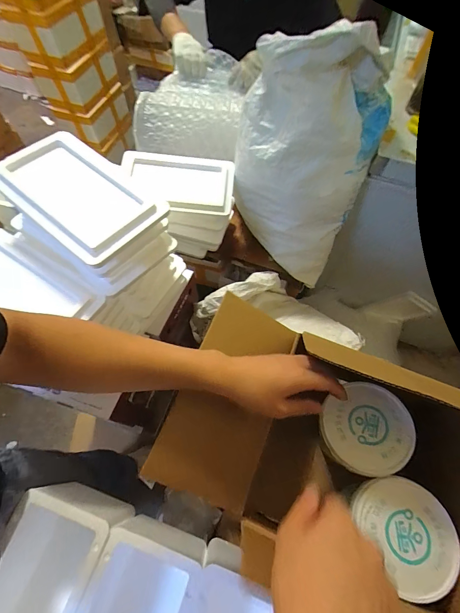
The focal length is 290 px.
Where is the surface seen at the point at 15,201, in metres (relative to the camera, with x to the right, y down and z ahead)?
(-0.350, -0.172, 0.480)

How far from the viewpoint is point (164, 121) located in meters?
0.857

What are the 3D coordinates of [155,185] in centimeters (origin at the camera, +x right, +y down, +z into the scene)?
(-19.2, -31.3, 76.3)

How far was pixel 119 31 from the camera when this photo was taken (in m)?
1.817

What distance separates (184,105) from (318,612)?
102.6cm

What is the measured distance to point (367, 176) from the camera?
0.739 metres

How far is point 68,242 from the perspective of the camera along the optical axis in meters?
0.444

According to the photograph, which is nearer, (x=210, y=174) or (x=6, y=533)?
(x=6, y=533)

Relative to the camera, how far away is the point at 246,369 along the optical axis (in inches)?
13.53

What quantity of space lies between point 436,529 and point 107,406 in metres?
0.582

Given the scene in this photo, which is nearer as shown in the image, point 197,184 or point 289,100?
point 289,100

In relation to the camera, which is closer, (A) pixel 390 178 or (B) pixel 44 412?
(A) pixel 390 178

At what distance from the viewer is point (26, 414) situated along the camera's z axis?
3.982 feet

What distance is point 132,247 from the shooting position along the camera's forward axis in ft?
1.701

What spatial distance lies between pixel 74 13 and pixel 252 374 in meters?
1.675

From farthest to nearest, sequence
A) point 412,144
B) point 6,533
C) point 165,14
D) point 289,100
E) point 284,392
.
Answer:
1. point 165,14
2. point 412,144
3. point 289,100
4. point 6,533
5. point 284,392

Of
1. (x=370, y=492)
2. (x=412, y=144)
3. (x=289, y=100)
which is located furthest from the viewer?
(x=412, y=144)

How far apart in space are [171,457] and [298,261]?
1.994 feet

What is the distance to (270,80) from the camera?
0.581 metres

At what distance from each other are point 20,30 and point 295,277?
70.86 inches

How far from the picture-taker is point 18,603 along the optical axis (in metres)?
0.545

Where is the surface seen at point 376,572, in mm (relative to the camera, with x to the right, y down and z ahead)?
(103, 187, 206)

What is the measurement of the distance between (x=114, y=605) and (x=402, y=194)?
1101 mm
